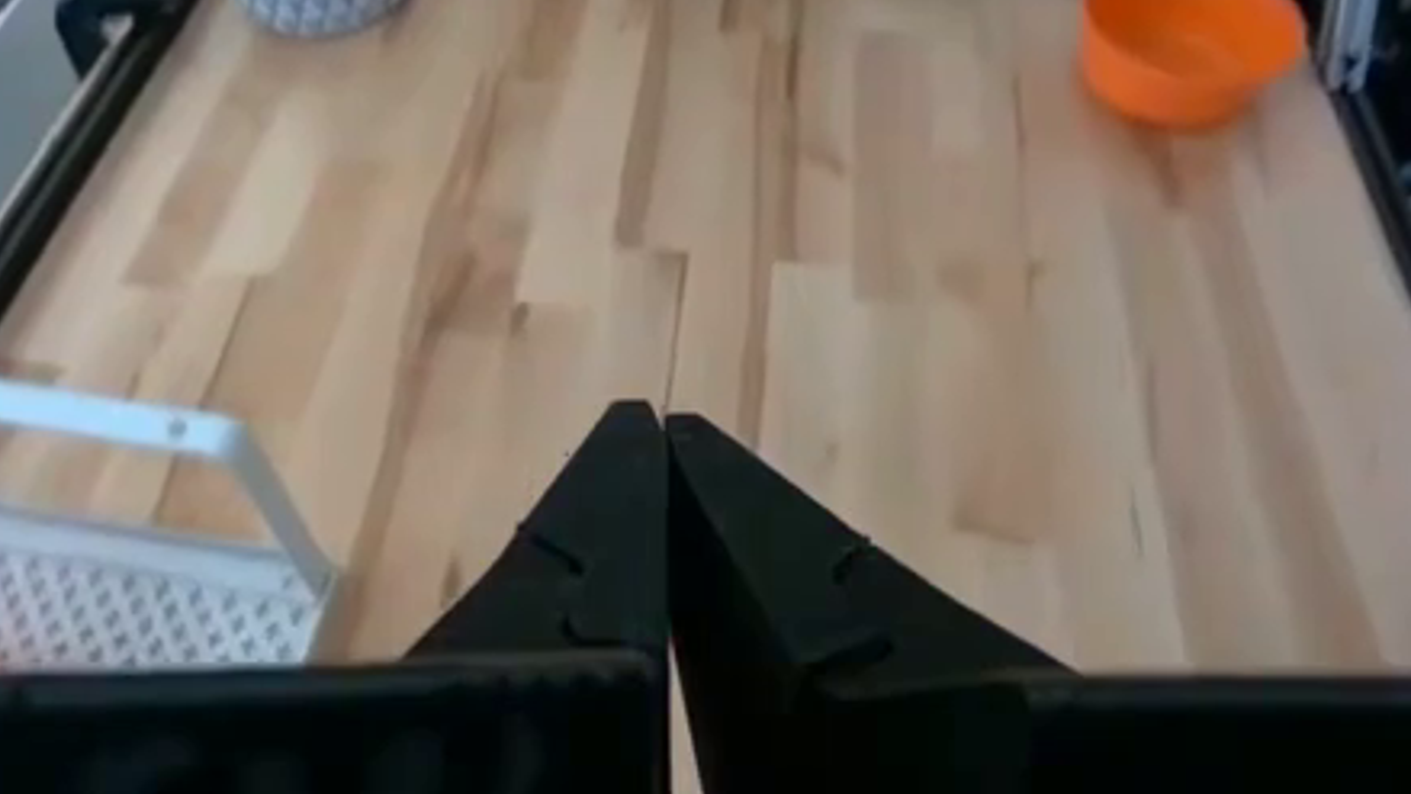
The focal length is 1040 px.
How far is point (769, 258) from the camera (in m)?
0.55
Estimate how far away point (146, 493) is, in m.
0.49
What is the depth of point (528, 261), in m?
0.56
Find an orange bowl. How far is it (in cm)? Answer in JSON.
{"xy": [1194, 27], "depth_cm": 63.7}
